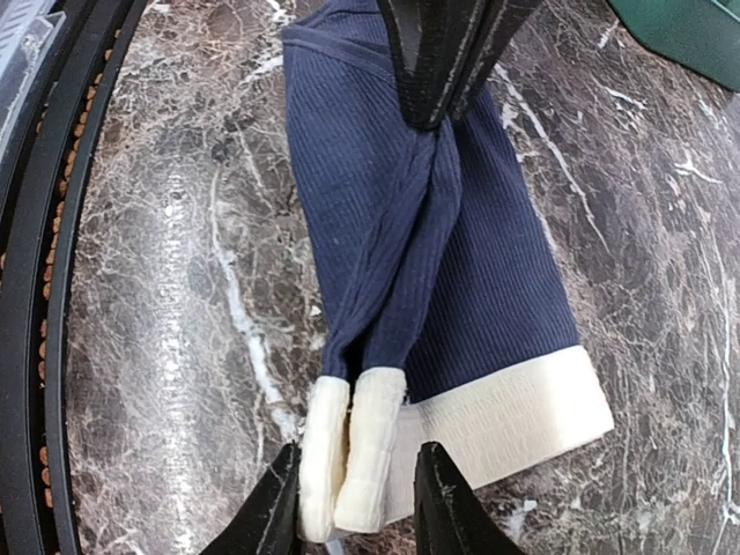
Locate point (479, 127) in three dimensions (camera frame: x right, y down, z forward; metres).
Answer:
(0.055, -0.069, 0.168)

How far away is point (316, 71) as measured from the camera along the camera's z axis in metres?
0.139

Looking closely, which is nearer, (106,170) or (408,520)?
(408,520)

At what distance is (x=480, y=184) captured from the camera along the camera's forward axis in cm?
15.7

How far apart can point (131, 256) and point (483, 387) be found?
0.459ft

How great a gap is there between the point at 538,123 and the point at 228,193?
0.162 m

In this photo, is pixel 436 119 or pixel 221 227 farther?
pixel 221 227

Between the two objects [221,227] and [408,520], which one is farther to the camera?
[221,227]

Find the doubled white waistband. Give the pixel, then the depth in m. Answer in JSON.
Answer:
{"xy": [509, 416], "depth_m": 0.126}

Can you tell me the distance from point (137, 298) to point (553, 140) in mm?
211

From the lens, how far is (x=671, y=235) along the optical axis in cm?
18.4

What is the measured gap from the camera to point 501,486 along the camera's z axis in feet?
0.430

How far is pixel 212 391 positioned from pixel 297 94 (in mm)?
114

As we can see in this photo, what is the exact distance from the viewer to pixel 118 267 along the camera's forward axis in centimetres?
13.4

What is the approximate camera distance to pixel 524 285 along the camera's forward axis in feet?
0.477

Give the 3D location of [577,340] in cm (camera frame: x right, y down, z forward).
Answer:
(8.7, 2.5, 14.1)

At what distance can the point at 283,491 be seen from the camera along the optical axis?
7.2cm

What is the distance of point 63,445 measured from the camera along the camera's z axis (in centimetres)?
11.0

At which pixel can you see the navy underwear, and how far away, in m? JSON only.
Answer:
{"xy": [487, 267], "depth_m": 0.145}
